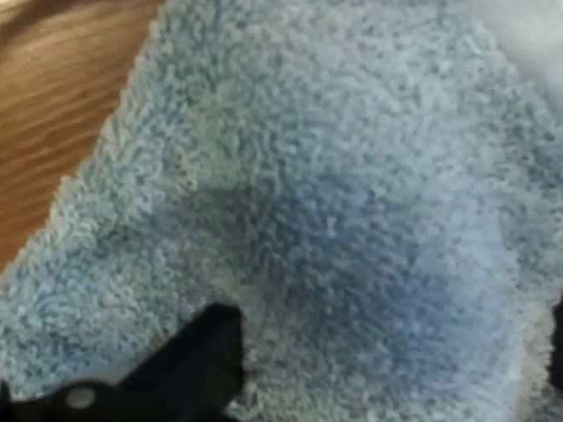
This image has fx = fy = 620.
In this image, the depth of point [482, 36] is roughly 14.6 cm.
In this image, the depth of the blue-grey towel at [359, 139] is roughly 14.7 cm.
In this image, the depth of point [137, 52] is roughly 15.4 cm.
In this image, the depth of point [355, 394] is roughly 16.4 cm.
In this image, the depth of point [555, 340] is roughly 15.6 cm.
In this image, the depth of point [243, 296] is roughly 16.0 cm.
